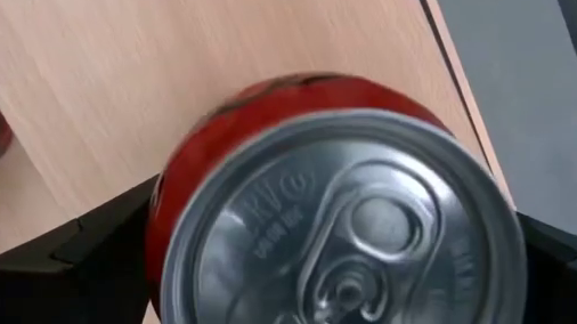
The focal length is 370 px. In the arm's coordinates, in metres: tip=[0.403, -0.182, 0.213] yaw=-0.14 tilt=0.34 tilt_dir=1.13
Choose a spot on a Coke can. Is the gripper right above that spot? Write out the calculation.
Coke can: at (333, 220)
Where the gripper would land: (293, 184)
Offset right in the image ≈ -0.002 m
Offset up in the image ≈ 0.003 m
Image right, in the arm's axes = (cos(yaw), sin(yaw)) = (cos(-0.14), sin(-0.14)) = (0.990, -0.140)
Image up, in the arm's axes = (-sin(yaw), cos(yaw)) = (0.140, 0.990)
Move = offset right × image right + offset up × image up = -0.002 × (0.990, -0.140) + 0.003 × (0.140, 0.990) = (-0.002, 0.003) m
New position = tip + move = (0.403, -0.182) + (-0.002, 0.003) = (0.401, -0.179) m
Length of the move = √((-0.002)² + 0.003²) = 0.004 m
Lined up (within 0.02 m)? 0.004 < 0.02, so yes
